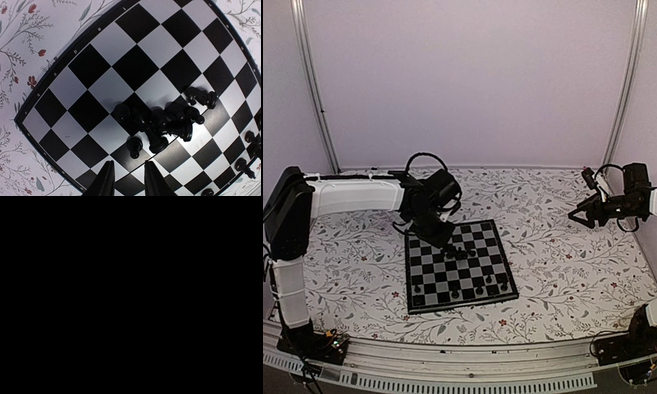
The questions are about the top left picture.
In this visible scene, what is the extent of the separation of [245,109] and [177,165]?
0.352 feet

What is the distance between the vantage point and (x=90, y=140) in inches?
5.31

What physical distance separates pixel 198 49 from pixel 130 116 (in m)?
0.095

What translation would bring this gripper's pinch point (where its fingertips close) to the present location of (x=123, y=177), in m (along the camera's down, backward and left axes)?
(0.040, -0.046, 0.007)

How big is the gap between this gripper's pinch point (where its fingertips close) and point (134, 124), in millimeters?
45

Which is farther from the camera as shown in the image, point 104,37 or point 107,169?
point 104,37

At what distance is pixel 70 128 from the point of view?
0.134 metres

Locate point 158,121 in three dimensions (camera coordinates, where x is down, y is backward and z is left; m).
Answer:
(0.021, -0.111, -0.024)

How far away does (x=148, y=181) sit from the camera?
0.074 metres

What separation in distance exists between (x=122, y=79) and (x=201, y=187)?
17.1 cm

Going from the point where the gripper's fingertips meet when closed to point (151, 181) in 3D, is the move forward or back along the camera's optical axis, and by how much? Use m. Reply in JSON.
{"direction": "back", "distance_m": 0.026}

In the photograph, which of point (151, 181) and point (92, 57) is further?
point (92, 57)

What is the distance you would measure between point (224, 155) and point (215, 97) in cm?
8.7

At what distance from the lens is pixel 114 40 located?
0.123m

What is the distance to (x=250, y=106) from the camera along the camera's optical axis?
12.7 centimetres

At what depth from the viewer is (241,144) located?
13.3cm

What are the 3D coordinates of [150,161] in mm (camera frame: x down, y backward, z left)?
(45, -87, -14)

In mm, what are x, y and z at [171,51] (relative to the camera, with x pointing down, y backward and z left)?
(-42, -123, -39)

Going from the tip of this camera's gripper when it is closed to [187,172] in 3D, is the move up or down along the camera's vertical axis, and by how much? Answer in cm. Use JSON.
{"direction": "down", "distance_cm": 3.8}

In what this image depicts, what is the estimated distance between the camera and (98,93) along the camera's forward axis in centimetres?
12.9

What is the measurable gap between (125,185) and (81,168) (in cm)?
5.4

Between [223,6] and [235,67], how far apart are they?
8.8 centimetres

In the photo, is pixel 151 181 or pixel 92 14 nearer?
pixel 151 181

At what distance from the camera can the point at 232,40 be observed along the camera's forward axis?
12.0 centimetres

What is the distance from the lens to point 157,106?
129mm
